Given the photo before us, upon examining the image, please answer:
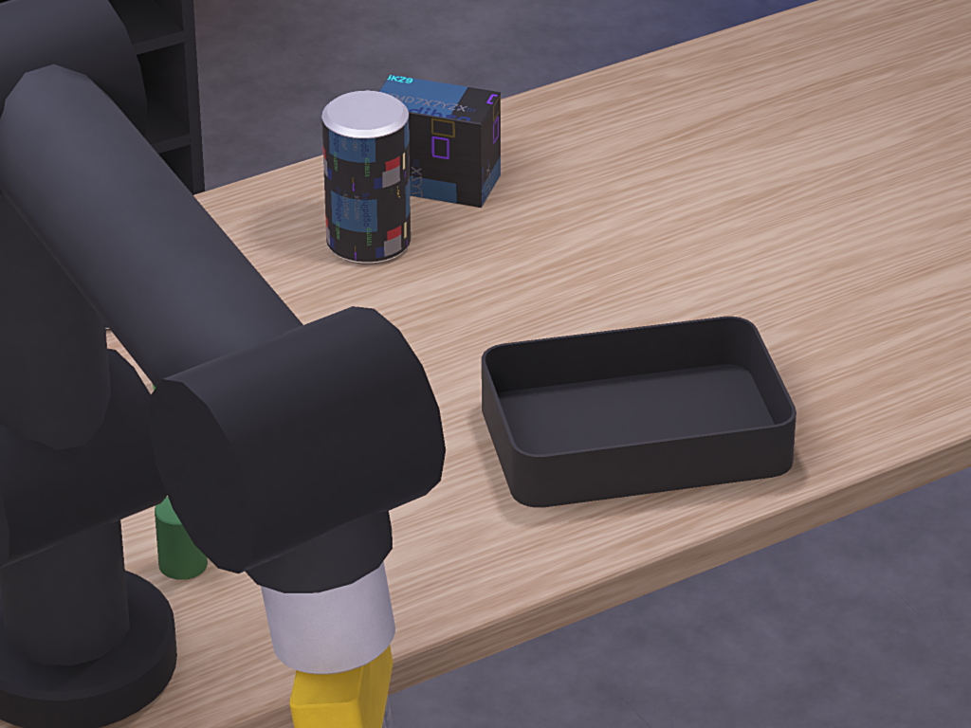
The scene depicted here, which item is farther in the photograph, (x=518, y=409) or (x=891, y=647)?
(x=891, y=647)

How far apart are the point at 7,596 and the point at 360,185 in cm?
53.7

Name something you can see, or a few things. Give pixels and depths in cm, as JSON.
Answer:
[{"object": "can", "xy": [366, 176], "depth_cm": 252.3}, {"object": "cylinder", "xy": [175, 546], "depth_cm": 224.3}]

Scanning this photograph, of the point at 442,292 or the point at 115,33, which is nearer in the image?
the point at 115,33

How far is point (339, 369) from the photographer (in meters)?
1.687

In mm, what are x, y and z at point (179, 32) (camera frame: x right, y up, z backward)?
(-335, 363, -3636)

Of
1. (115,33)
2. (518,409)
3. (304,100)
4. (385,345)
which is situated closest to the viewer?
(385,345)

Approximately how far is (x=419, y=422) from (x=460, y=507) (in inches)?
24.90

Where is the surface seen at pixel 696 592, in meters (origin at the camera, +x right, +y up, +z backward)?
(0.222, -0.241, -3.490)

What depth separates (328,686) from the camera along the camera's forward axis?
1.752 m

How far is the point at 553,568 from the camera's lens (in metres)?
2.270

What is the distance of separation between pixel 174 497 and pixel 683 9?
9.375ft

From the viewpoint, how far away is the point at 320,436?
167.0 cm

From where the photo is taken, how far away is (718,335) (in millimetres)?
2443

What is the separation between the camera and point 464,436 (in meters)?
2.393

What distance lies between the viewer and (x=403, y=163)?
253.6 centimetres

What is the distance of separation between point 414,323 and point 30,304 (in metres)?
0.579

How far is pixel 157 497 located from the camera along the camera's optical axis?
2091mm
